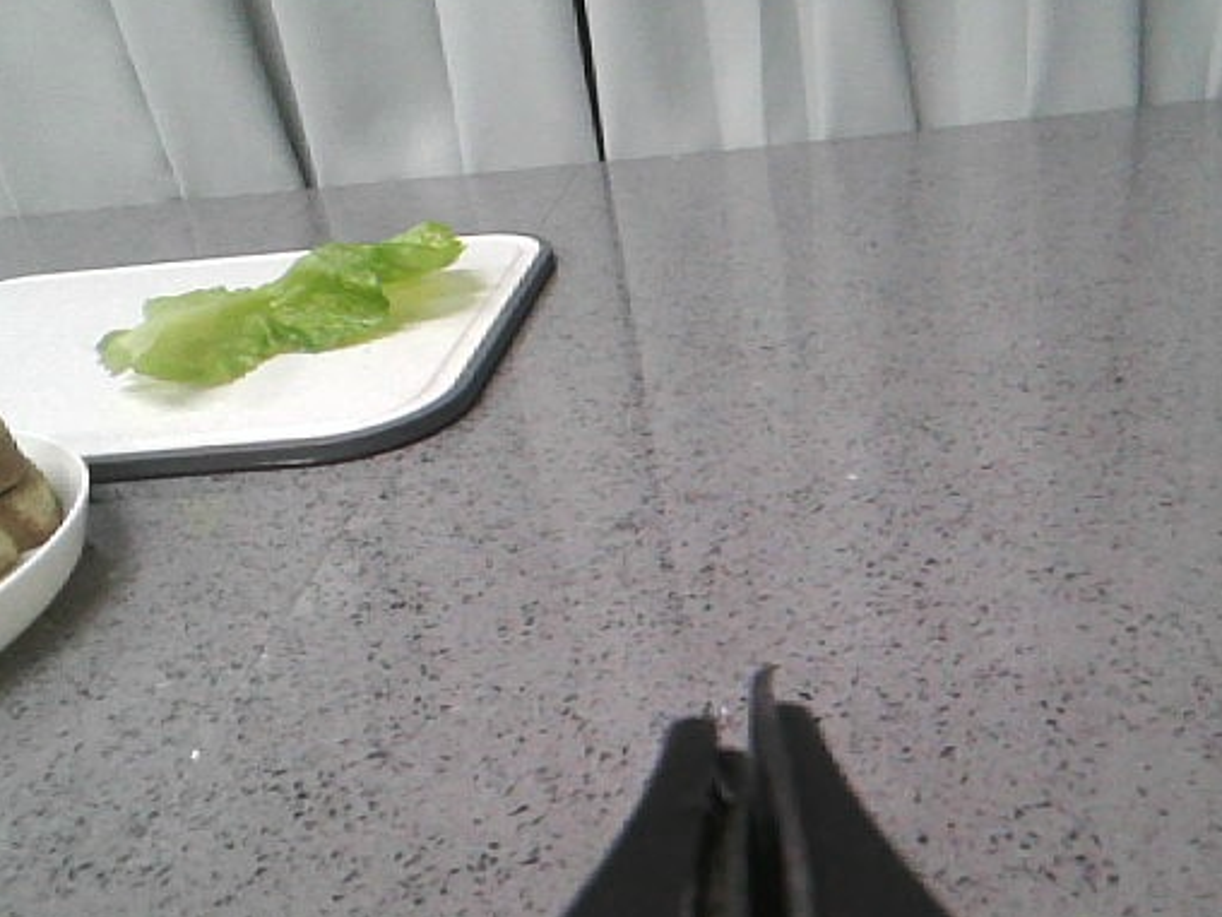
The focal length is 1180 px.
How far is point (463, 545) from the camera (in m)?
0.330
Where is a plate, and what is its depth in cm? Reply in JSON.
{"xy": [10, 605], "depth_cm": 29.6}
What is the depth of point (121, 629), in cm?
31.0
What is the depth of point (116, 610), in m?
0.319
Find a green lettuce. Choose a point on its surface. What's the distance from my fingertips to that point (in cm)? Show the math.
Where the fingertips would meet: at (752, 805), depth ≈ 11.7 cm
Green lettuce: at (347, 292), depth ≈ 47.4 cm
Forward = object depth − fingertip depth = 47.4 − 11.7 = 35.7 cm
Right of the fingertips ≈ -15.2 cm
Down from the fingertips ≈ -10.7 cm
Straight-line distance = √(forward² + right² + down²) = √(35.7² + (-15.2)² + (-10.7)²) = 40.2 cm
